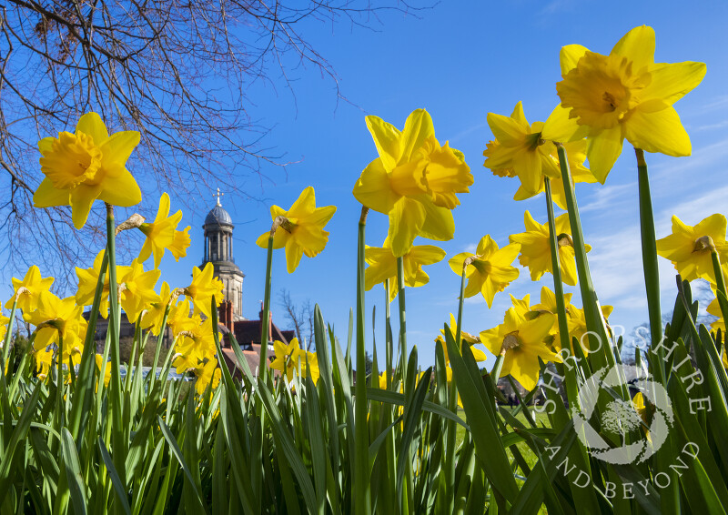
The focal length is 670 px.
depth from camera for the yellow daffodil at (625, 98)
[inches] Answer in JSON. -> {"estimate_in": 17.9}
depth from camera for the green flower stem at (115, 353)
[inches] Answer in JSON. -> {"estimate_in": 21.8}
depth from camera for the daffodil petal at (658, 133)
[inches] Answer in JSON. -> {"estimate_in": 17.6}
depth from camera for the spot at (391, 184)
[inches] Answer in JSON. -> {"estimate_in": 19.6}
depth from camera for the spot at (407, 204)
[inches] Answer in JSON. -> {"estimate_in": 19.9}
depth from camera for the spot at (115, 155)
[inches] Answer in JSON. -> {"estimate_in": 24.1}
